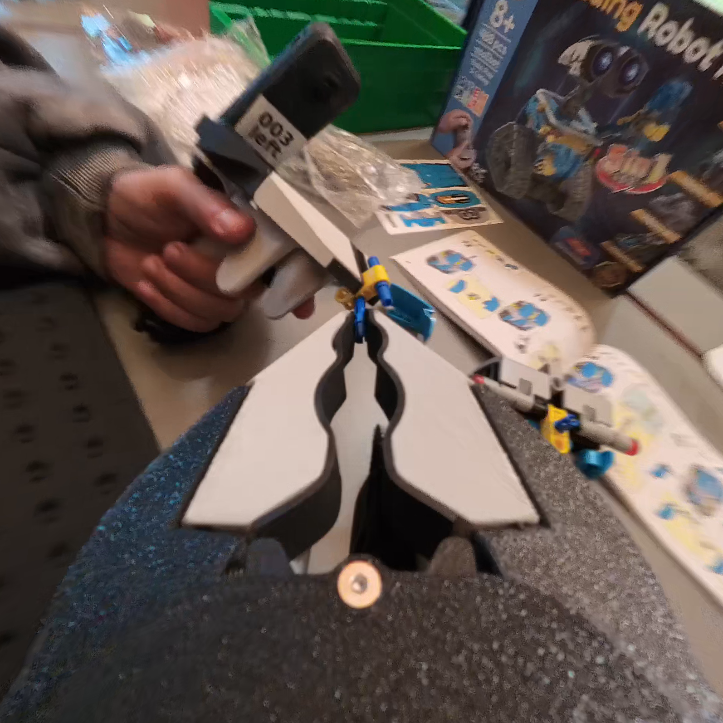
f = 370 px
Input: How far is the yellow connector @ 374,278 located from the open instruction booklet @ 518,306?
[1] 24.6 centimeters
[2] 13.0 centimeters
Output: [1] 24.6 centimeters
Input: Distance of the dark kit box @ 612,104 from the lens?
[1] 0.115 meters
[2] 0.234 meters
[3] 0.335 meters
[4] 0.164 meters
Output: [3] 0.335 meters
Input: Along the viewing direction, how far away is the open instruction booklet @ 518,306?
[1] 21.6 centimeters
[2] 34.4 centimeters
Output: [2] 34.4 centimeters
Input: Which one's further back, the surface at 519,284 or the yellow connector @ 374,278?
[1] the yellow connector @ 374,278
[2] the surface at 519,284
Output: [2] the surface at 519,284
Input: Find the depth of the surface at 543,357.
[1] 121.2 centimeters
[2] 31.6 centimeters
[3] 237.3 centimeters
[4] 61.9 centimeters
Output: [2] 31.6 centimeters
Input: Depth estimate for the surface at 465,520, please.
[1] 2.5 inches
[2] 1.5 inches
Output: [1] 2.5 inches
